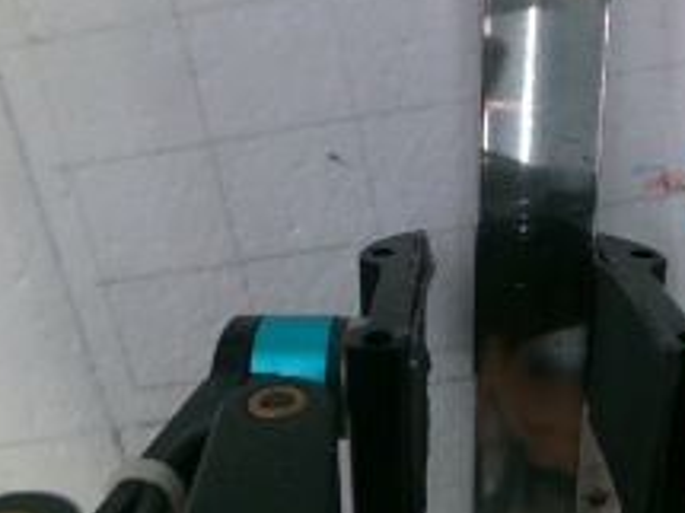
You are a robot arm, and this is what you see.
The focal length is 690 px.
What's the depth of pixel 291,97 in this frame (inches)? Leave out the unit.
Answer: 4.2
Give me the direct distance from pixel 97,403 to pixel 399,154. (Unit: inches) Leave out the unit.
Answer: 2.7
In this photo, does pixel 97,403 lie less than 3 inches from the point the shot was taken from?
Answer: No
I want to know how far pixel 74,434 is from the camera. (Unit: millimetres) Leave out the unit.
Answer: 131
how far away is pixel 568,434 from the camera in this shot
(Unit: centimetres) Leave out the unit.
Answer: 8.9
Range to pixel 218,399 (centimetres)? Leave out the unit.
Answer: 7.6
